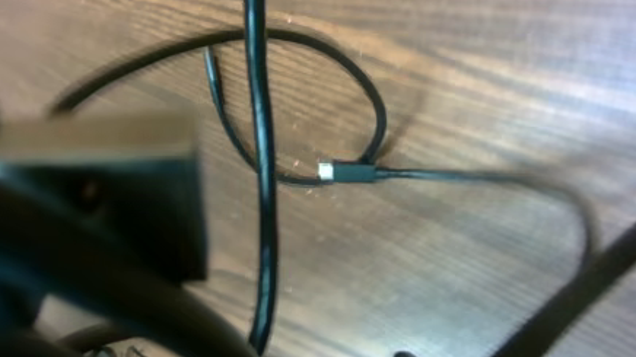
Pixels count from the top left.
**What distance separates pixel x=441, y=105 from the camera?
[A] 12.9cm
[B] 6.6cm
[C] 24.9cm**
C

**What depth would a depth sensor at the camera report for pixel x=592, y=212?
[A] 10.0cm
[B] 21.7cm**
B

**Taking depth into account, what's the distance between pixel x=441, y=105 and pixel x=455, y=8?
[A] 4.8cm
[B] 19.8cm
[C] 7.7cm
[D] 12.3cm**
A

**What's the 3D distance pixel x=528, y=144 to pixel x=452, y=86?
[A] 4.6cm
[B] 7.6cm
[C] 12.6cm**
A

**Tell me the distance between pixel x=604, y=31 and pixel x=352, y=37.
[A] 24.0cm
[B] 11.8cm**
B

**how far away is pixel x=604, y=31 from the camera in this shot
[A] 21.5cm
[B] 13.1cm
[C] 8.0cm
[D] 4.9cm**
A

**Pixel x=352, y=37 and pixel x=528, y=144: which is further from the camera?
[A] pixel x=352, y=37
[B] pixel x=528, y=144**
A

